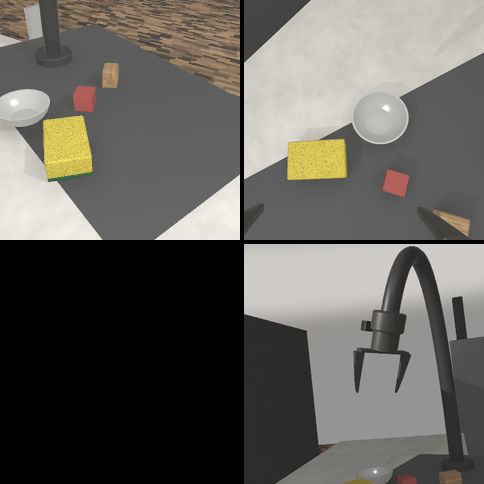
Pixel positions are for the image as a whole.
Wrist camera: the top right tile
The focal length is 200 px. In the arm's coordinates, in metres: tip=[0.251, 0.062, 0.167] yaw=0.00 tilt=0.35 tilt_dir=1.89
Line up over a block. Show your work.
Block: at (395, 182)
Spot straight below the gripper: (356, 192)
Gap right in the image ≈ 0.063 m
Gap up in the image ≈ 0.016 m
Image right, in the arm's axes = (cos(yaw), sin(yaw)) = (cos(0.00), sin(0.00)) = (1.000, 0.000)
Image up, in the arm's axes = (-sin(yaw), cos(yaw)) = (0.000, 1.000)
Move = gap right × image right + gap up × image up = 0.063 × (1.000, 0.000) + 0.016 × (0.000, 1.000) = (0.063, 0.016) m
Target = tip + move = (0.251, 0.062) + (0.063, 0.016) = (0.314, 0.078) m
Length of the move = √(0.063² + 0.016²) = 0.065 m
Lined up to begin with (within 0.02 m)? 0.065 ≥ 0.02, so no
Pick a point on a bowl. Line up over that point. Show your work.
Bowl: at (380, 117)
Spot straight below the gripper: (356, 192)
Gap right in the image ≈ 0.045 m
Gap up in the image ≈ 0.135 m
Image right, in the arm's axes = (cos(yaw), sin(yaw)) = (cos(0.00), sin(0.00)) = (1.000, 0.000)
Image up, in the arm's axes = (-sin(yaw), cos(yaw)) = (0.000, 1.000)
Move = gap right × image right + gap up × image up = 0.045 × (1.000, 0.000) + 0.135 × (0.000, 1.000) = (0.045, 0.135) m
Target = tip + move = (0.251, 0.062) + (0.045, 0.135) = (0.296, 0.197) m
Length of the move = √(0.045² + 0.135²) = 0.142 m
Lined up to begin with (within 0.02 m)? 0.142 ≥ 0.02, so no
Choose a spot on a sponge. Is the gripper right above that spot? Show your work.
Sponge: at (317, 160)
Spot straight below the gripper: (356, 192)
Gap right in the image ≈ -0.062 m
Gap up in the image ≈ 0.051 m
Image right, in the arm's axes = (cos(yaw), sin(yaw)) = (cos(0.00), sin(0.00)) = (1.000, 0.000)
Image up, in the arm's axes = (-sin(yaw), cos(yaw)) = (0.000, 1.000)
Move = gap right × image right + gap up × image up = -0.062 × (1.000, 0.000) + 0.051 × (0.000, 1.000) = (-0.062, 0.051) m
Target = tip + move = (0.251, 0.062) + (-0.062, 0.051) = (0.189, 0.113) m
Length of the move = √((-0.062)² + 0.051²) = 0.080 m
Lined up (within 0.02 m)? 0.080 ≥ 0.02, so no
